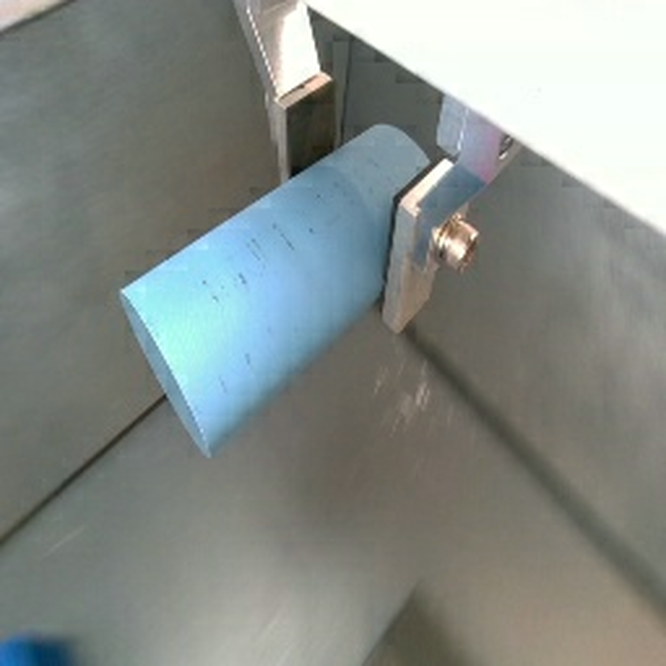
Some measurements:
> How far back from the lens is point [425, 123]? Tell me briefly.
The distance from the camera to point [425, 123] is 0.335 m.
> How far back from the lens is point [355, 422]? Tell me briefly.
The distance from the camera to point [355, 422] is 0.320 m.
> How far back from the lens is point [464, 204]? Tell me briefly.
The distance from the camera to point [464, 204] is 0.113 m.
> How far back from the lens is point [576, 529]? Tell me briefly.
The distance from the camera to point [576, 529] is 0.283 m.
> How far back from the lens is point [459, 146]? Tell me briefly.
The distance from the camera to point [459, 146] is 0.110 m.
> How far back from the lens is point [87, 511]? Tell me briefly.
The distance from the camera to point [87, 511] is 0.295 m.
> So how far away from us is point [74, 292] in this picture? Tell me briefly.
The picture puts point [74, 292] at a depth of 0.288 m.
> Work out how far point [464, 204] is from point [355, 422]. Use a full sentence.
Taking depth into account, point [464, 204] and point [355, 422] are 0.221 m apart.
